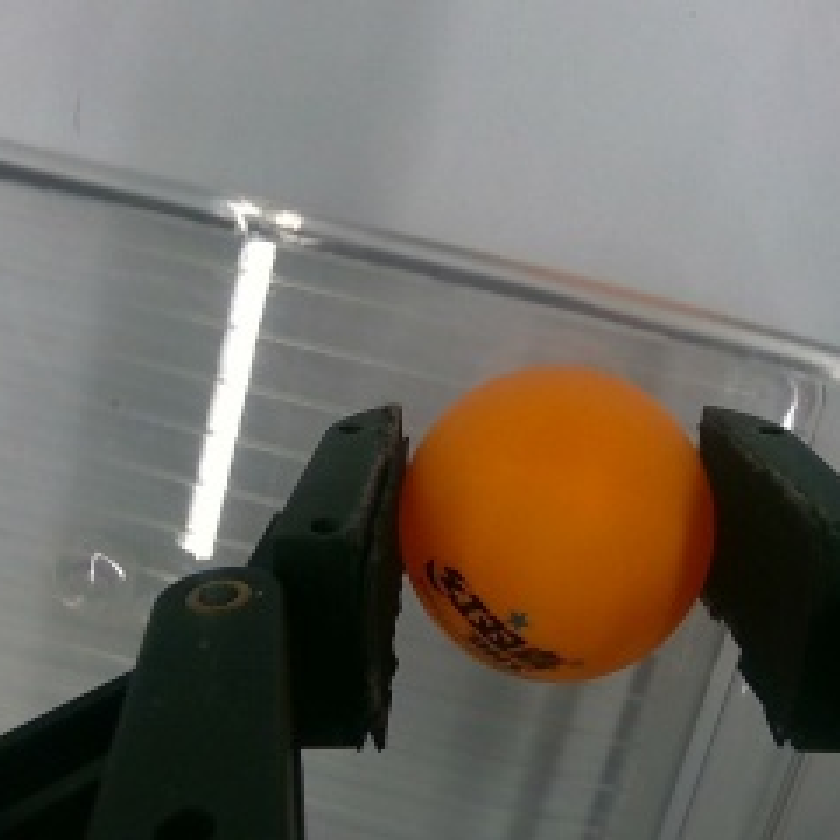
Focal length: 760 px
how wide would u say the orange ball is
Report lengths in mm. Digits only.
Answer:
35
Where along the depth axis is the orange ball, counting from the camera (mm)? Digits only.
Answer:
76
